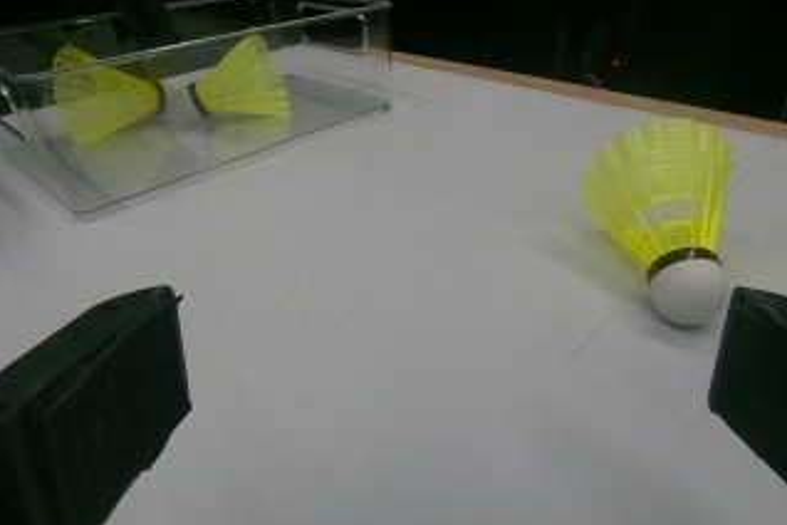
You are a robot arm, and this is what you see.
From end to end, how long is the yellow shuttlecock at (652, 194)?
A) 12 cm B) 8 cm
B
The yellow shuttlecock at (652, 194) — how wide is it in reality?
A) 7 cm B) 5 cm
B
